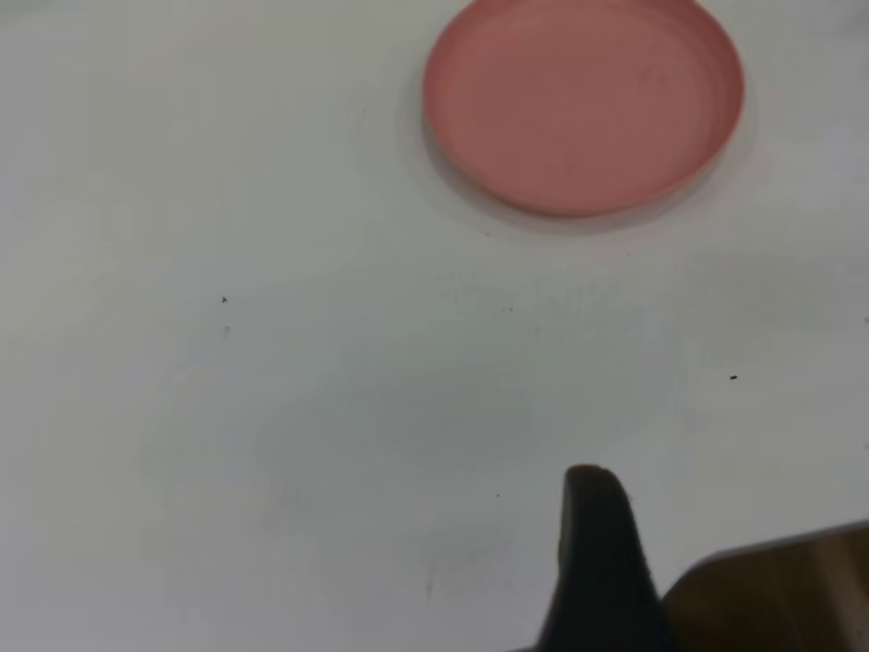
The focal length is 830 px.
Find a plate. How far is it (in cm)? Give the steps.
Location: (583, 102)
Edges: (424, 108), (740, 108)
Size in the image = 740 - 424 = 316 px
Physical size: about 19.7 cm
Distance from the camera = focal length * physical size / size in the image = 830 * 19.7 / 316 = 51.7 cm
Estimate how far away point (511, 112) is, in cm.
54.9
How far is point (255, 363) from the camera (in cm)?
48.0
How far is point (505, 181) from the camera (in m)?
0.52
